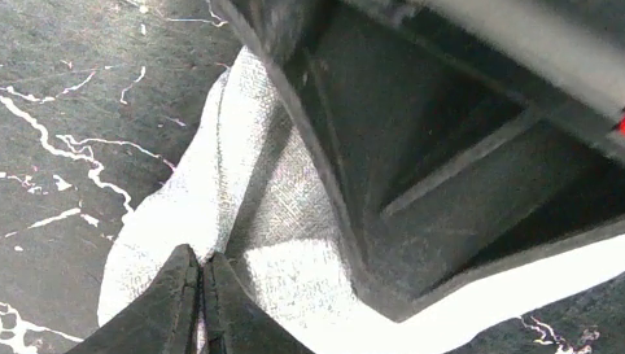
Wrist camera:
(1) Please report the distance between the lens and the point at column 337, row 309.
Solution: That's 6.6 inches.
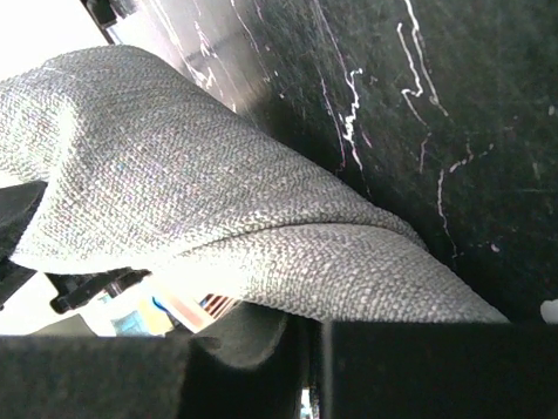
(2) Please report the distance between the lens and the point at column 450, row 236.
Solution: That's 3.6 inches.
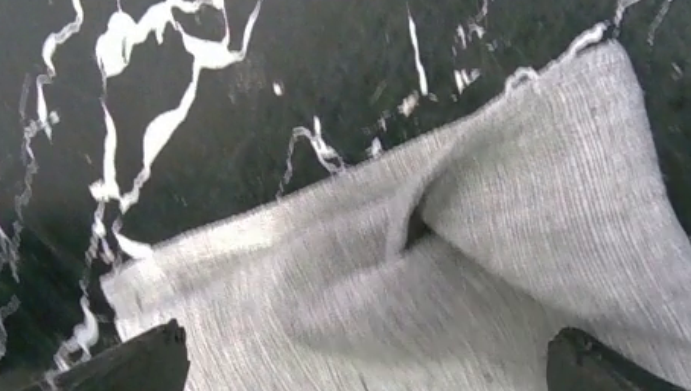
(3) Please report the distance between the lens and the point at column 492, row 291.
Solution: That's 6.1 inches.
